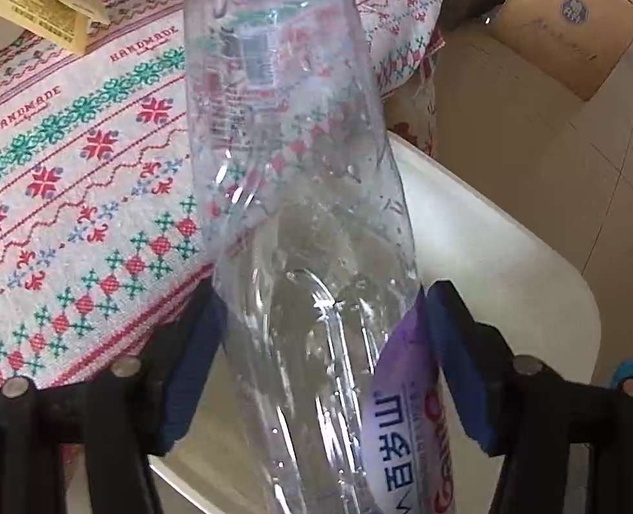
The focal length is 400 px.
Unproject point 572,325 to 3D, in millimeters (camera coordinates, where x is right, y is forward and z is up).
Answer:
(165, 220, -52)

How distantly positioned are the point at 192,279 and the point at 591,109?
1053mm

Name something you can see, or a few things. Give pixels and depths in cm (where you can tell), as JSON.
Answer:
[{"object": "patterned tablecloth", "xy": [18, 183], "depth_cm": 12.7}, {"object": "clear empty plastic bottle", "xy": [290, 144]}, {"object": "white bin", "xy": [524, 260], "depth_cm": 22.9}]

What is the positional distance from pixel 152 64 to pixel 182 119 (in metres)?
0.042

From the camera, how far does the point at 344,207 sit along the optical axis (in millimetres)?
90

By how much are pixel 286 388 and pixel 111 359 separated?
0.063 metres

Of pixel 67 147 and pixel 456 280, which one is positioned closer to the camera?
pixel 67 147

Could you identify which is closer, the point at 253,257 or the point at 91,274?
the point at 253,257

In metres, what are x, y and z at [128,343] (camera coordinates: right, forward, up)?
(-0.059, 0.116, -0.029)

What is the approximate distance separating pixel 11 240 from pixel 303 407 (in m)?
0.120

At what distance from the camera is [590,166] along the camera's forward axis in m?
0.681

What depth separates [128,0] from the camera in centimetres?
18.3

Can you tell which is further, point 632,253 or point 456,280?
point 632,253

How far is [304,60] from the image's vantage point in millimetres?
93

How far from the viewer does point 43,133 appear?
0.452 ft

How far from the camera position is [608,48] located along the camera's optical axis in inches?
25.92

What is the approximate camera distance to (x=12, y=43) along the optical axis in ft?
0.513

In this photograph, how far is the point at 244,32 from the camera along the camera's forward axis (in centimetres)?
9.3
